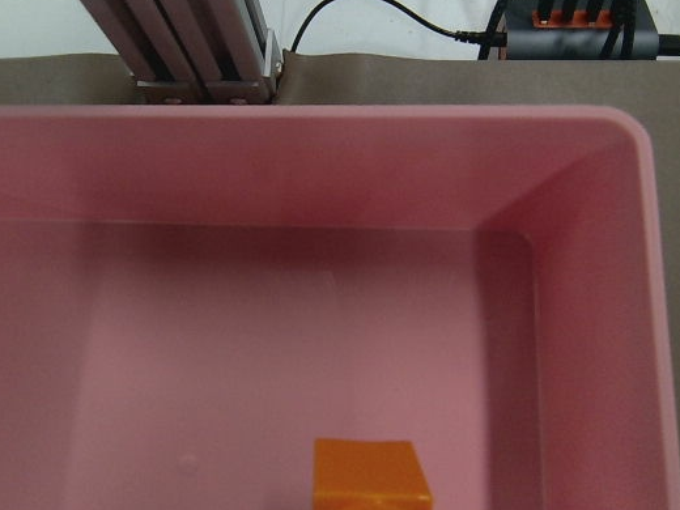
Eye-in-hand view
Checking: how far is point (595, 71) from my camera right now? Use a full sentence.
Relative to the camera, point (595, 71) sits at a depth of 0.300 m.

depth of point (477, 12)
Use a full sentence.
The range from the camera to point (477, 12) is 0.433 m.

is point (289, 164) nearer to camera compared to point (479, 242)
yes

camera to point (185, 242) distance pls
Use a full sentence.
The distance from the camera to point (185, 242) is 0.290 m.

From this vantage point, how far off is point (426, 356)? Use a full sentence.
The image puts point (426, 356) at a depth of 0.270 m.

From point (477, 12), how far is point (570, 174)? Use a full sentence.
Measured in 3D, the distance from point (477, 12) to point (570, 174) is 0.260 m.

In this picture, how far from the camera is point (570, 174)? Use a full sentence.
Measured from the camera, point (570, 174) is 0.219 m away.

